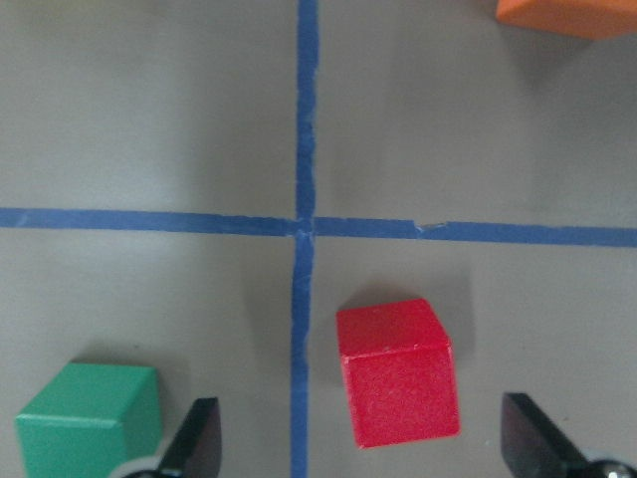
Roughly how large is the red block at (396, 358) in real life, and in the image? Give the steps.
True size ≈ 6.7 cm
Edge pixels: (389, 304), (408, 441)
Size in the image = √((408 - 389)² + (441 - 304)²) = 138 px
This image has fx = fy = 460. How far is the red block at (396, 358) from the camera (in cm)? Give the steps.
Depth = focal length · true size / size in the image = 460 · 6.7 / 138 = 22.3 cm
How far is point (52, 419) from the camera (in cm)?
21.1
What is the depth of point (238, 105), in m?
0.22
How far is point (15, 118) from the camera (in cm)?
22.5
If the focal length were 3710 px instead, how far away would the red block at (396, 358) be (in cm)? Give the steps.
Depth = focal length · true size / size in the image = 3710 · 6.7 / 138 = 180.1 cm
